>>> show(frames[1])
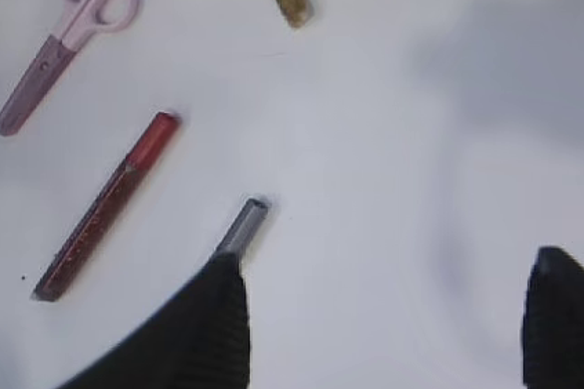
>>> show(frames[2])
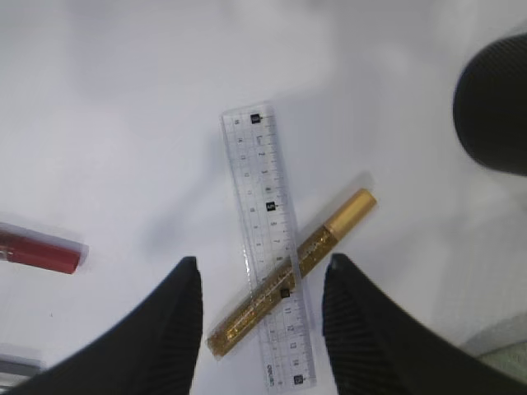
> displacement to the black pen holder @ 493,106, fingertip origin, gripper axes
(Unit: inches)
Right by 4.8 inches, up by 0.8 inches, forward by 4.1 inches
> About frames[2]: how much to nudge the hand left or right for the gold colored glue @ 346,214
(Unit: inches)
Right by 2.0 inches
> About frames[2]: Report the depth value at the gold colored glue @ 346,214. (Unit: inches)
9.2 inches
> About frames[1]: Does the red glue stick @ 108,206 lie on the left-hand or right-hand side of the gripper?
Left
